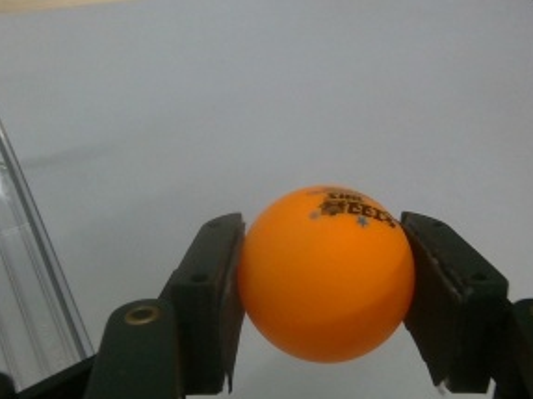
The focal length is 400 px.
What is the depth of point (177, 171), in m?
0.230
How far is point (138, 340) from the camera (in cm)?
6.2
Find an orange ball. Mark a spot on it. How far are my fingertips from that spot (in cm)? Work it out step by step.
Where the fingertips would meet: pixel (316, 247), depth ≈ 11.4 cm
Orange ball: pixel (327, 258), depth ≈ 6.7 cm
Ahead = object depth − fingertip depth = 6.7 − 11.4 = -4.7 cm
Right of the fingertips ≈ -0.2 cm
Down from the fingertips ≈ -0.1 cm
Distance = √(ahead² + right² + down²) = √((-4.7)² + (-0.2)² + (-0.1)²) = 4.7 cm
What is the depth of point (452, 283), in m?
0.070
